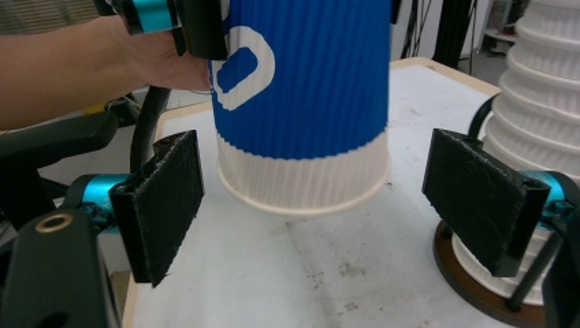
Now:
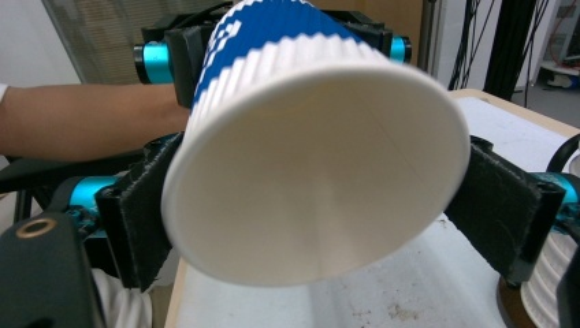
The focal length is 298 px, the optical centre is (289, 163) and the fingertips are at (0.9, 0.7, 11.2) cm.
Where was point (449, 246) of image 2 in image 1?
[394, 207]
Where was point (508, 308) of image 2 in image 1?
[441, 256]
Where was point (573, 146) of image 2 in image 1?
[489, 107]
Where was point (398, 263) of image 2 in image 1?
[349, 225]
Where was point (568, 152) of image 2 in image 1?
[485, 112]
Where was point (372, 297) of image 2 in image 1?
[325, 259]
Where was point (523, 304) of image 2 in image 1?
[454, 252]
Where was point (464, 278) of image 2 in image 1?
[406, 233]
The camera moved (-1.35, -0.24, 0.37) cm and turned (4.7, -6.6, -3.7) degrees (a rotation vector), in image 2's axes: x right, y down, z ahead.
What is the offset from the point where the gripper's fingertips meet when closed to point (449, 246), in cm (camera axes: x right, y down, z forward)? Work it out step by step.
Match in image 1: (394, 207)
Lens distortion: small
Without the rotation = (394, 207) rotated by (-4.7, 6.6, 3.7) degrees = (432, 244)
Shift in x = 432 - 449 = -17 px
Pixels from centre = 432 - 289 = 143 px
Depth = (focal length * move right - pixels from centre * move ahead) / shift = (298 * (-1.35) - 143 * 0.37) / (-17) = (-402.3 - 52.91) / (-17) = -455.21 / (-17) = 26.8 cm
Right of the camera: about 14.5 cm
Down from the camera: about 7.6 cm
Offset = (right, down, depth) - fingertips = (14.5, 7.6, 26.8) - (0.9, 0.7, 11.2) = (13.6, 6.9, 15.6) cm
If I closed now, would that point be between the fingertips? no
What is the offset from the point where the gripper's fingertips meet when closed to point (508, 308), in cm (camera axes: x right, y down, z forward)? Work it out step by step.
Match in image 1: (441, 256)
Lens distortion: small
Without the rotation = (441, 256) rotated by (-4.7, 6.6, 3.7) degrees = (485, 303)
Shift in x = 485 - 508 = -23 px
Pixels from centre = 485 - 289 = 196 px
Depth = (focal length * move right - pixels from centre * move ahead) / shift = (298 * (-1.35) - 196 * 0.37) / (-23) = (-402.3 - 72.52) / (-23) = -474.82 / (-23) = 20.6 cm
Right of the camera = (x - centre x) * depth / focal length = (508 - 289) * 20.6 / 298 = 15.1 cm
Down from the camera = (y - centre y) * depth / focal length = (308 - 163) * 20.6 / 298 = 10.0 cm
Offset = (right, down, depth) - fingertips = (15.1, 10.0, 20.6) - (0.9, 0.7, 11.2) = (14.2, 9.3, 9.4) cm
If I closed now, would that point be between the fingertips? no
